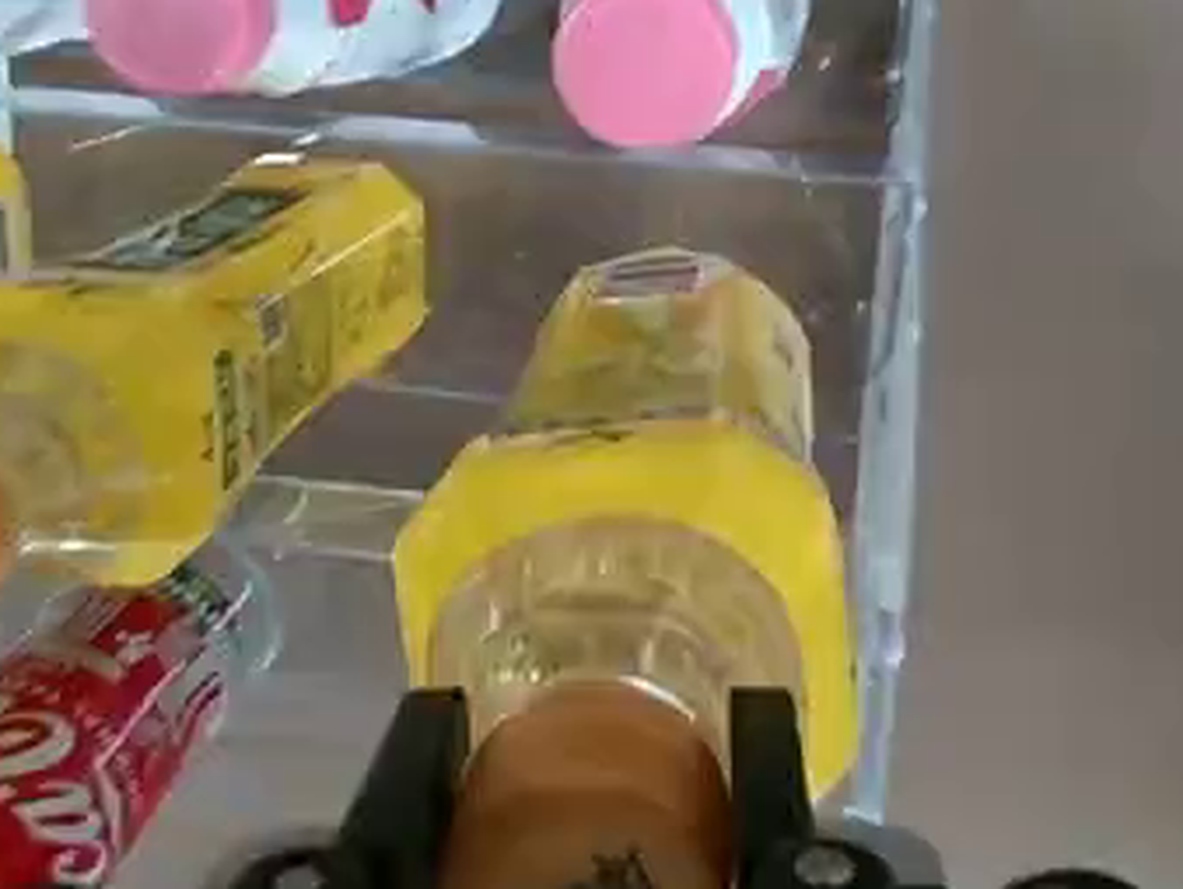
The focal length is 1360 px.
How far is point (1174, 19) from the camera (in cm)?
46.8
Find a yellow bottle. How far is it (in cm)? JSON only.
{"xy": [96, 404], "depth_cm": 25.1}
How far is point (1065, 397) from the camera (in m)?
0.506
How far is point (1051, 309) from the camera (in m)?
0.498
